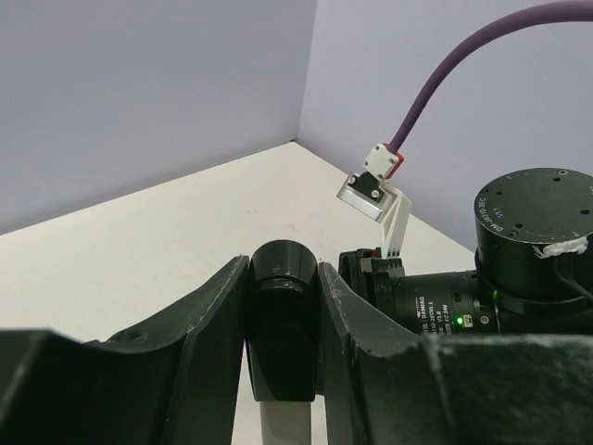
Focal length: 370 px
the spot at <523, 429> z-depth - 28 millimeters.
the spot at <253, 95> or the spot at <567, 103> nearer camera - The spot at <567, 103>.
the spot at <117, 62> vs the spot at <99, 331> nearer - The spot at <99, 331>.
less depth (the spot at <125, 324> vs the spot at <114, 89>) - The spot at <125, 324>.
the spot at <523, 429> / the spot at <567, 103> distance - 657 millimeters.
